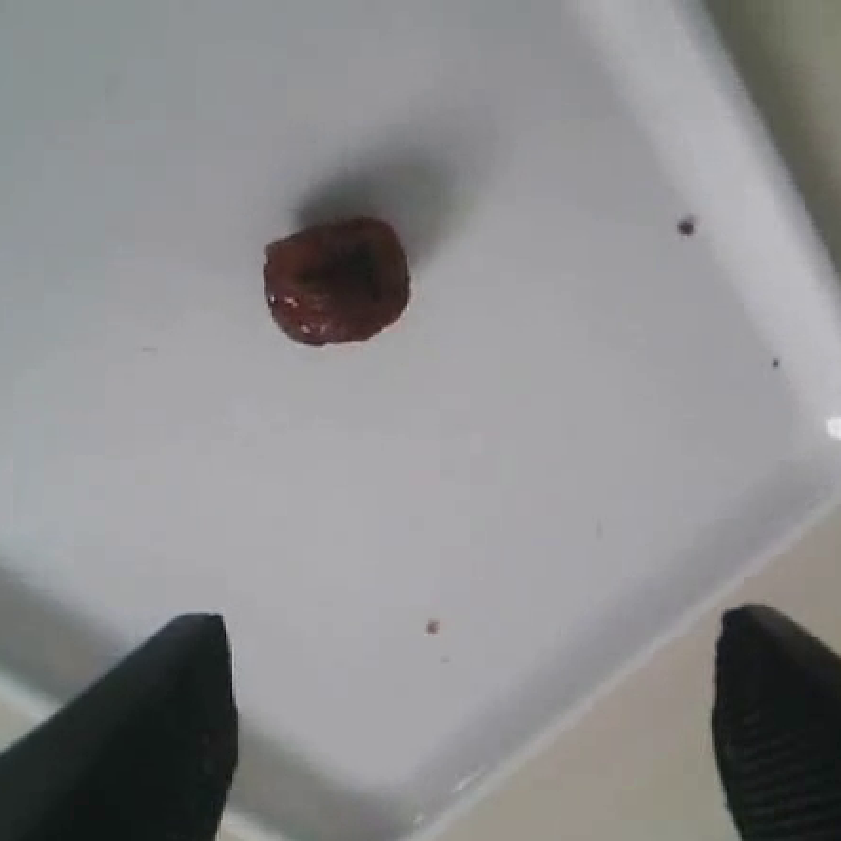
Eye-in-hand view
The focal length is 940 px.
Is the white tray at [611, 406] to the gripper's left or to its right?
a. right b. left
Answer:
a
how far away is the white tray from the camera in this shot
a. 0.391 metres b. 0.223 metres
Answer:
b
